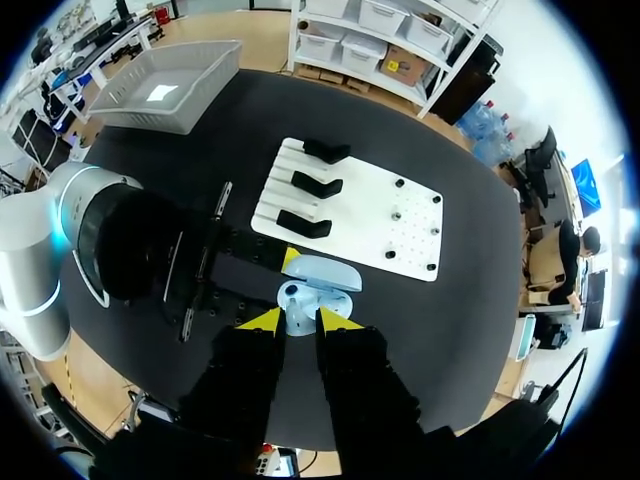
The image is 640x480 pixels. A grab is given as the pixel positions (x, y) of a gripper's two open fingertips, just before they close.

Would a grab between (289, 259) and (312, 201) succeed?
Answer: No

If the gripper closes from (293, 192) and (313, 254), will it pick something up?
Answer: No

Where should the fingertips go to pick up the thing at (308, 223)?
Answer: [[268, 222], [333, 236]]

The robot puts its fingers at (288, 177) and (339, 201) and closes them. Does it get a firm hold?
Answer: Yes

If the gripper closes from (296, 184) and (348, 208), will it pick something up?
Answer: No

